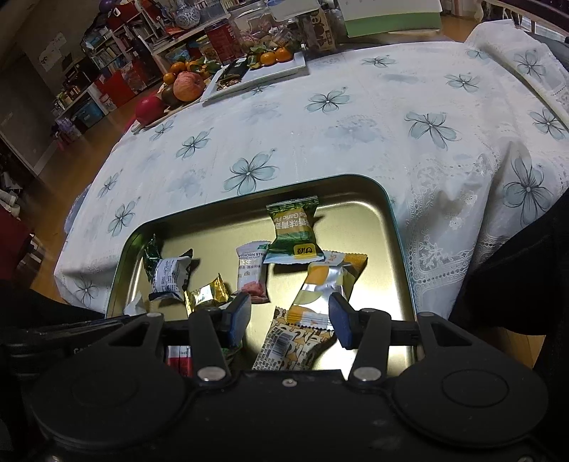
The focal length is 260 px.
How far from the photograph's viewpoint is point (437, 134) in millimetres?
280

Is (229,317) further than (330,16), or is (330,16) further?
(330,16)

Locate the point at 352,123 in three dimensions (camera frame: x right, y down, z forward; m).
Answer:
(0.085, -0.155, 0.344)

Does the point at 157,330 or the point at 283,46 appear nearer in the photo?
the point at 157,330

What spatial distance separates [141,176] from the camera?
0.459m

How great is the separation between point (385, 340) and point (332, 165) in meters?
0.263

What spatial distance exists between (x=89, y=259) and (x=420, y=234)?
0.509 metres

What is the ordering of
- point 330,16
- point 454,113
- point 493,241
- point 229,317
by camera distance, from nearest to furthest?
point 229,317, point 493,241, point 454,113, point 330,16

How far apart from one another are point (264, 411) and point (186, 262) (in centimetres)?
24.9

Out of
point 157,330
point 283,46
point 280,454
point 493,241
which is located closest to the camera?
point 280,454

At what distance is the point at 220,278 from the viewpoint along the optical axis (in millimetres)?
245

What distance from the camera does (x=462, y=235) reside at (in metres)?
0.220

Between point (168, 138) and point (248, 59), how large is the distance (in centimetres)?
29.6

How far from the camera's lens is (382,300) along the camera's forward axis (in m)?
0.200

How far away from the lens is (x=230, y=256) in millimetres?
272

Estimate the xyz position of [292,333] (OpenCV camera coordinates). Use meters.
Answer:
(0.001, 0.077, 0.194)

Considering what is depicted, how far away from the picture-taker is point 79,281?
1.305ft

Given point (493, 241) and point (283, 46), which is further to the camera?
point (283, 46)

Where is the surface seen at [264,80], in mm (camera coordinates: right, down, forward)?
(-58, -333, 507)

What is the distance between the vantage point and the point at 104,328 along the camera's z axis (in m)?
0.123

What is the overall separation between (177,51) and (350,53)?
92.37 inches

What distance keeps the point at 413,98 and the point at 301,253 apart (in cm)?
30.3

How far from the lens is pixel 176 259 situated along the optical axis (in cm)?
26.4
